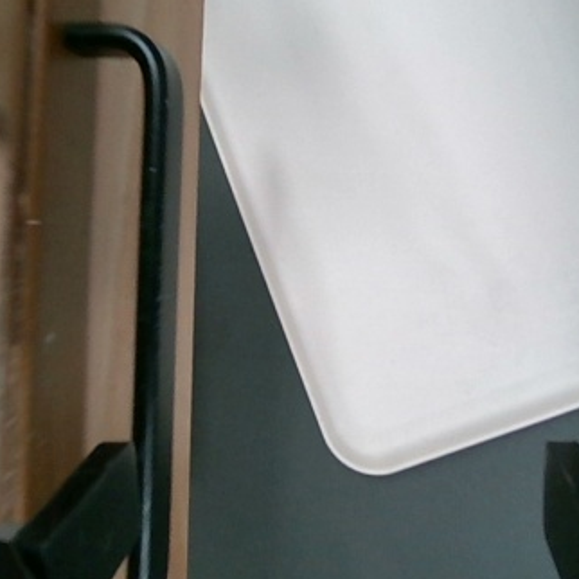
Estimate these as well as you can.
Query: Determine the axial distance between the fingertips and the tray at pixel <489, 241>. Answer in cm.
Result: 27.9 centimetres
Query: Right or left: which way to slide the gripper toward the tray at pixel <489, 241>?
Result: right
